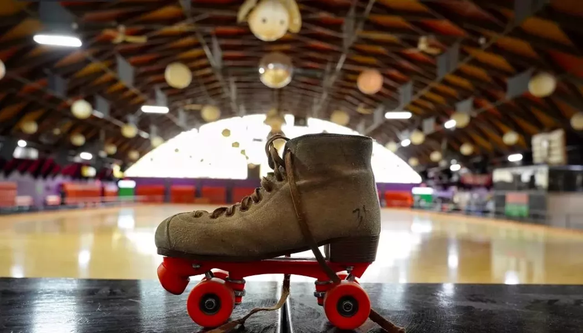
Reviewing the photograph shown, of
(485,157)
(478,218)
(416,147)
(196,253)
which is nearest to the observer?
(196,253)

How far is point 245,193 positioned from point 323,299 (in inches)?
15.7

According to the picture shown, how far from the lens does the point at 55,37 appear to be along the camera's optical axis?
643 cm

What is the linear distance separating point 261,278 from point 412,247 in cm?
256

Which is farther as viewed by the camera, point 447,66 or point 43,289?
point 447,66

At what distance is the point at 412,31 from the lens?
8.38 m

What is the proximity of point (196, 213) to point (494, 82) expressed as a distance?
10534 millimetres

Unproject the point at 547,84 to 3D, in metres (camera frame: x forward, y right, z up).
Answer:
(6.20, 4.15, 1.32)

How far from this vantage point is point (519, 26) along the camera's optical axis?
23.2 feet

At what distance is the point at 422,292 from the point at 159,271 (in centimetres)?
101

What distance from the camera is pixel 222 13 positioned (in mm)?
7930

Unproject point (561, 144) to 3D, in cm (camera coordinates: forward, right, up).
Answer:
(1034, 732, 60)

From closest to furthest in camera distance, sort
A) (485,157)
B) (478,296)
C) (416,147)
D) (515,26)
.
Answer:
(478,296) → (515,26) → (485,157) → (416,147)

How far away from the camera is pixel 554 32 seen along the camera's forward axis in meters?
6.88

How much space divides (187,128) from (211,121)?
9162mm

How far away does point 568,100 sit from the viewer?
8.88 meters

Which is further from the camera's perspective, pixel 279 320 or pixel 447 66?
pixel 447 66

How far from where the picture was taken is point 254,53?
40.2 feet

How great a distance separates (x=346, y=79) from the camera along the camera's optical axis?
45.8ft

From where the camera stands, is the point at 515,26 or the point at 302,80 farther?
the point at 302,80

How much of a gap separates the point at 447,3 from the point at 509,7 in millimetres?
1309

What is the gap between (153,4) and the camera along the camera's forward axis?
26.1ft

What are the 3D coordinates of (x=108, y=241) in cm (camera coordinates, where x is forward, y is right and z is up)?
(444, -213, -87)
